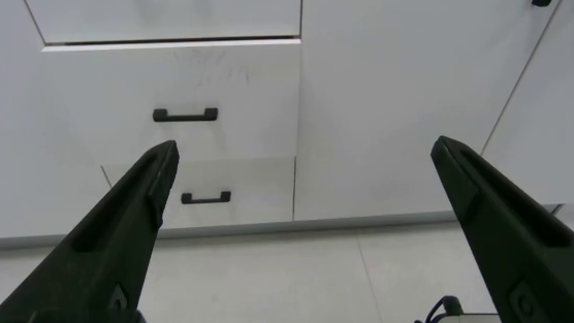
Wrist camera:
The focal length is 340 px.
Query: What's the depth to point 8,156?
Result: 59.8 centimetres
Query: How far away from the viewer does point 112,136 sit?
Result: 58.2 centimetres
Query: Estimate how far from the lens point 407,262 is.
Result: 83.2 centimetres
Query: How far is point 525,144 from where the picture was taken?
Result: 71.2 centimetres
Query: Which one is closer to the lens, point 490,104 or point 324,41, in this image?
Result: point 324,41
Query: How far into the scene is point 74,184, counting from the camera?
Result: 65.0 centimetres
